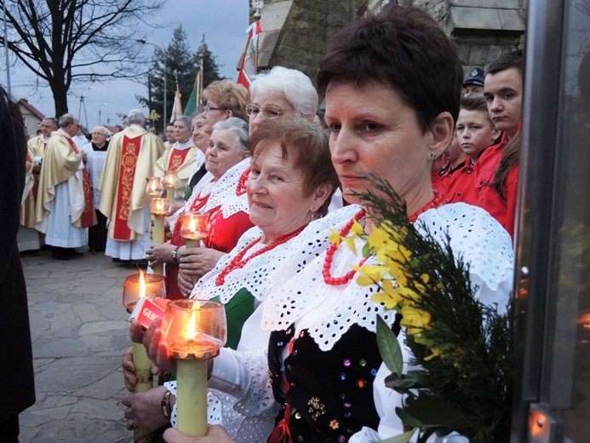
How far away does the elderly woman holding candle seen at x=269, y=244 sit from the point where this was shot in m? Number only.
1.82
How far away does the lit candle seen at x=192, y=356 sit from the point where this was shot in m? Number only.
1.19
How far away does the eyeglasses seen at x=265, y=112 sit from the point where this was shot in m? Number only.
2.26
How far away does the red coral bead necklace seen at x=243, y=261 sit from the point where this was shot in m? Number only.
1.80
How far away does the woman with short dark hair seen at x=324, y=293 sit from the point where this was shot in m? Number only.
1.34
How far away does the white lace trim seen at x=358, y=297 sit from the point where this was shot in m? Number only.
1.25
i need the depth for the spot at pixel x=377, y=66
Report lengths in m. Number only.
1.24
